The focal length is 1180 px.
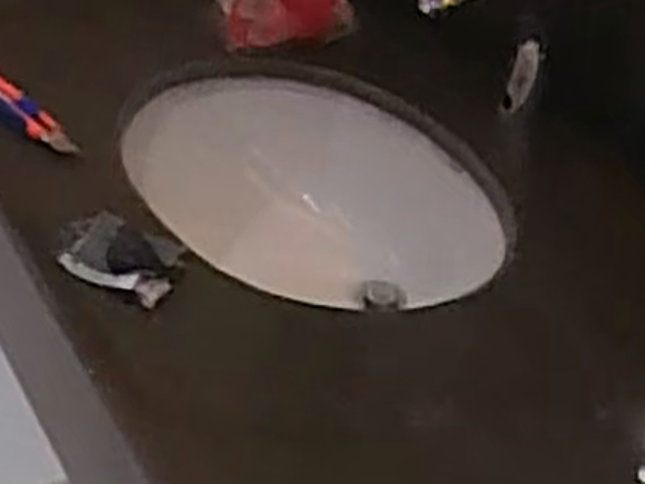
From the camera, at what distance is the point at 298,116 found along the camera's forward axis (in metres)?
1.33

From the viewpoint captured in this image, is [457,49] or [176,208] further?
[176,208]

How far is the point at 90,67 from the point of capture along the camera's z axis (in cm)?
135.5

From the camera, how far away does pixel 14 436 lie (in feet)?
6.46

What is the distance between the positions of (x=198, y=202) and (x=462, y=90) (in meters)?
0.34

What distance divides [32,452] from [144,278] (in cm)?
112.7

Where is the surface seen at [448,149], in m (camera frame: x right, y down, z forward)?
(0.132, -0.097, 1.249)

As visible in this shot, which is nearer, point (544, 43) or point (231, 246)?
point (544, 43)

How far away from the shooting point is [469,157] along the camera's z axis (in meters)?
1.23

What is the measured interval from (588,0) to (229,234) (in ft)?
1.57

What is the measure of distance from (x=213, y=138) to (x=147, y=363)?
0.49 metres

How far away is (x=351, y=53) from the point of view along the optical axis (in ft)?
4.23

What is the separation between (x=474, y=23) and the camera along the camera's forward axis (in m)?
1.20

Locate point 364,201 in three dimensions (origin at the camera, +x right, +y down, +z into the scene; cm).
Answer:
(4.7, -4.6, 131.8)

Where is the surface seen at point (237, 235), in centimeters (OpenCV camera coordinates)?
(-9.8, -0.7, 137.1)

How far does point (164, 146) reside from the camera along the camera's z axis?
53.41 inches

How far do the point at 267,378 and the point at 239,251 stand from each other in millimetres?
485

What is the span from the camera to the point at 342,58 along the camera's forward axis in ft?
4.25

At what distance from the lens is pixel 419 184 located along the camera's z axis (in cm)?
127.9

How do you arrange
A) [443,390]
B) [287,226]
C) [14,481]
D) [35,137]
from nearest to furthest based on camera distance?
1. [443,390]
2. [35,137]
3. [287,226]
4. [14,481]

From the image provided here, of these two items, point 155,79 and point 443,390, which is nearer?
point 443,390

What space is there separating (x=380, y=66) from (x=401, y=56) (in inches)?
1.07

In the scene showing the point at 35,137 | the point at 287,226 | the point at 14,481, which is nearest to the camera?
the point at 35,137
